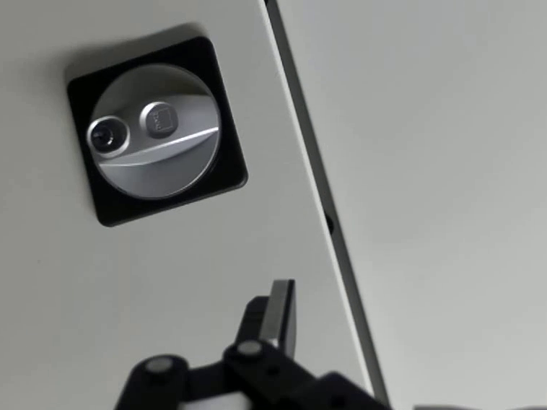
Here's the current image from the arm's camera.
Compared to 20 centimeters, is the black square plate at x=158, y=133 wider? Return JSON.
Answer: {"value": false}
